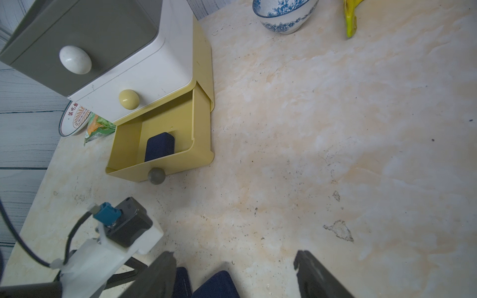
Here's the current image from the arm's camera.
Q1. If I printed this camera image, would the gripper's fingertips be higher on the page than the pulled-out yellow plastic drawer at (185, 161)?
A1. no

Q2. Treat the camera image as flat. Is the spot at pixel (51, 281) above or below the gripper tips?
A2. below

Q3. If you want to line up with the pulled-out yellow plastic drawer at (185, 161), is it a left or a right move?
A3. left

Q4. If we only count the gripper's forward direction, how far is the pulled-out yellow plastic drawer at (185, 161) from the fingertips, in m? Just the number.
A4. 0.180

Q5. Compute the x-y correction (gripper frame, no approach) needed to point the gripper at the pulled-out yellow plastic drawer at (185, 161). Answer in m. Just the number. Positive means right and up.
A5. -0.084, -0.038

